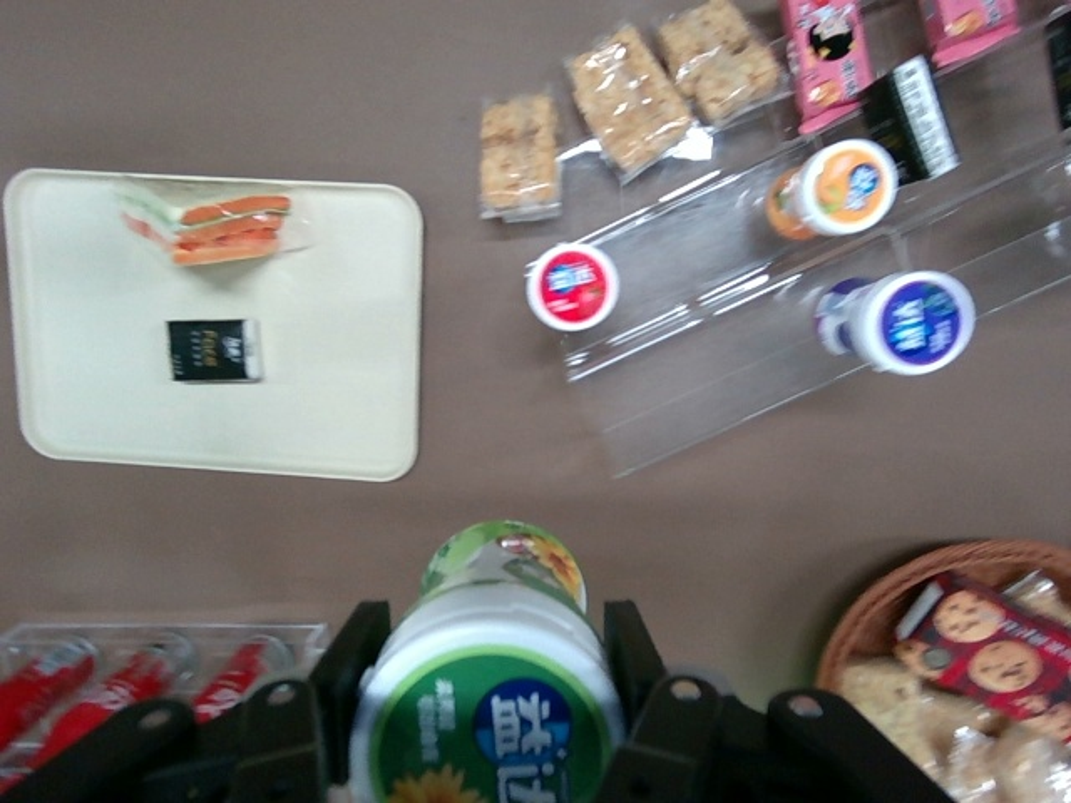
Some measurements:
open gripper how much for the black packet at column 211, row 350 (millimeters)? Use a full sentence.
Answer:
Measured across, the black packet at column 211, row 350 comes to 77 millimeters.
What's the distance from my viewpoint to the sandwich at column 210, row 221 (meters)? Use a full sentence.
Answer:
Relative to the camera, the sandwich at column 210, row 221 sits at a depth of 0.501 meters.
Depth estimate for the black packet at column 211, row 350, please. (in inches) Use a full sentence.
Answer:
From the viewpoint of this photo, the black packet at column 211, row 350 is 22.4 inches away.
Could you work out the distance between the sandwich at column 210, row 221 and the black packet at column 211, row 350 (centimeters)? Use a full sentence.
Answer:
The 3D distance between the sandwich at column 210, row 221 and the black packet at column 211, row 350 comes to 12.2 centimeters.
